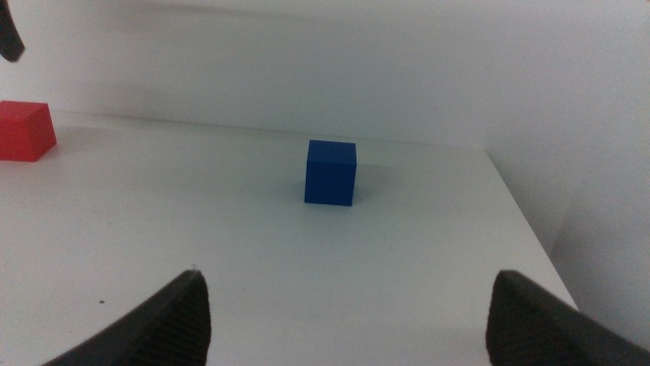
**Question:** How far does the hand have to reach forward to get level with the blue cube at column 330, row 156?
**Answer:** Approx. 35.2 centimeters.

